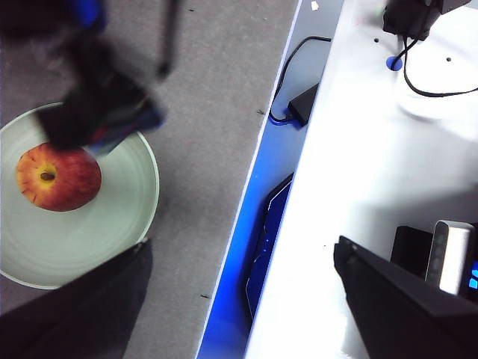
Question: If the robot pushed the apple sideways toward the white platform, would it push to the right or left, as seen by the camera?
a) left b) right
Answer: b) right

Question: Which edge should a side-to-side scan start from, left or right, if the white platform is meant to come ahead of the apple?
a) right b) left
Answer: a) right

